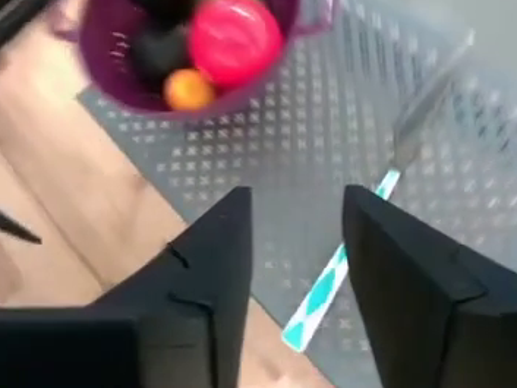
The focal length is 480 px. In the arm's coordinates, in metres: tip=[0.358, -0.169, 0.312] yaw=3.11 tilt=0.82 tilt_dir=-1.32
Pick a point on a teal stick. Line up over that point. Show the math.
Teal stick: pixel (327, 283)
Going straight down, the gripper lands at: (375, 294)
Gap right in the image ≈ -0.027 m
Gap up in the image ≈ 0.007 m
Image right, in the arm's axes = (cos(yaw), sin(yaw)) = (cos(3.11), sin(3.11)) = (-1.000, 0.032)
Image up, in the arm's axes = (-sin(yaw), cos(yaw)) = (-0.032, -1.000)
Move = gap right × image right + gap up × image up = -0.027 × (-1.000, 0.032) + 0.007 × (-0.032, -1.000) = (0.027, -0.008) m
New position = tip + move = (0.358, -0.169) + (0.027, -0.008) = (0.385, -0.177) m
Distance to move = √(0.027² + (-0.008)²) = 0.028 m
Lined up to begin with (within 0.02 m)? 0.028 ≥ 0.02, so no
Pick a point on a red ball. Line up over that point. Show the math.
Red ball: pixel (233, 37)
Going straight down, the gripper lands at: (375, 294)
Gap right in the image ≈ -0.060 m
Gap up in the image ≈ 0.134 m
Image right, in the arm's axes = (cos(yaw), sin(yaw)) = (cos(3.11), sin(3.11)) = (-1.000, 0.032)
Image up, in the arm's axes = (-sin(yaw), cos(yaw)) = (-0.032, -1.000)
Move = gap right × image right + gap up × image up = -0.060 × (-1.000, 0.032) + 0.134 × (-0.032, -1.000) = (0.056, -0.136) m
New position = tip + move = (0.358, -0.169) + (0.056, -0.136) = (0.414, -0.305) m
Distance to move = √(0.056² + (-0.136)²) = 0.147 m
Lined up to begin with (within 0.02 m)? 0.147 ≥ 0.02, so no
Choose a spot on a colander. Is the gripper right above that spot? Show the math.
Colander: pixel (295, 2)
Going straight down, the gripper lands at: (375, 294)
Gap right in the image ≈ -0.027 m
Gap up in the image ≈ 0.167 m
Image right, in the arm's axes = (cos(yaw), sin(yaw)) = (cos(3.11), sin(3.11)) = (-1.000, 0.032)
Image up, in the arm's axes = (-sin(yaw), cos(yaw)) = (-0.032, -1.000)
Move = gap right × image right + gap up × image up = -0.027 × (-1.000, 0.032) + 0.167 × (-0.032, -1.000) = (0.022, -0.168) m
New position = tip + move = (0.358, -0.169) + (0.022, -0.168) = (0.380, -0.337) m
Distance to move = √(0.022² + (-0.168)²) = 0.169 m
Lined up (within 0.02 m)? 0.169 ≥ 0.02, so no
